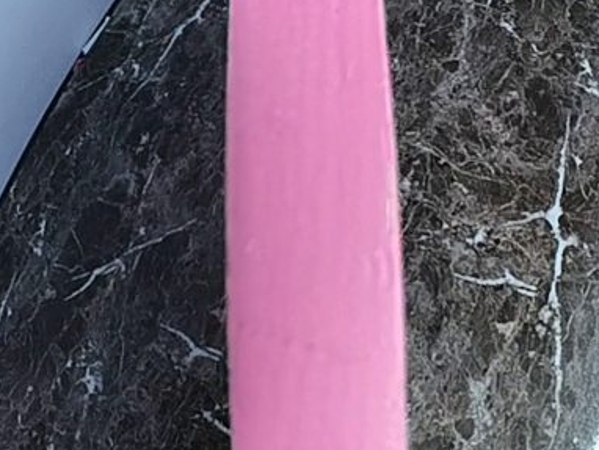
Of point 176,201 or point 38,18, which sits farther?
point 38,18

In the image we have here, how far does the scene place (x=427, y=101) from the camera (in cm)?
48.7

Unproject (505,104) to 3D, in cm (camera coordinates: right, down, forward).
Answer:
(19.1, -11.0, 46.4)

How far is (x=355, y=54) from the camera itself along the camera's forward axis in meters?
0.062

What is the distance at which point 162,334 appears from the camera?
0.482 meters

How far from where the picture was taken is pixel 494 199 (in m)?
0.437

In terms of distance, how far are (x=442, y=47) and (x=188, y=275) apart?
1.087 feet

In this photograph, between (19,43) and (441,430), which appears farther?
(19,43)

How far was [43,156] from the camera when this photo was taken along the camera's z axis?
608mm

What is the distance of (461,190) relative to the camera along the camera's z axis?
1.472ft

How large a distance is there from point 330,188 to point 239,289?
0.049 feet

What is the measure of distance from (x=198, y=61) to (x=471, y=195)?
338 millimetres

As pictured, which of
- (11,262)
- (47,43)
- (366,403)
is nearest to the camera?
(366,403)

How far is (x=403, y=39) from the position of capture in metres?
0.518

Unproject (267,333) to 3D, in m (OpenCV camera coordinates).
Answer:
(-0.003, 0.012, 0.057)

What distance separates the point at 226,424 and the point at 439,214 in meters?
0.255

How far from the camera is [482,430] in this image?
1.242 feet

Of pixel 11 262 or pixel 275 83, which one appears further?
pixel 11 262

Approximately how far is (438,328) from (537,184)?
150 millimetres

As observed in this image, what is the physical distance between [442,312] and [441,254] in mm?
49

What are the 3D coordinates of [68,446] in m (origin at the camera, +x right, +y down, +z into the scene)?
(-0.228, 0.220, 0.469)

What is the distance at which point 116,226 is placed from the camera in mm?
538

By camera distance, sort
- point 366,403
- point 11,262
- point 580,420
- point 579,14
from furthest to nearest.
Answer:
point 11,262 > point 579,14 > point 580,420 > point 366,403
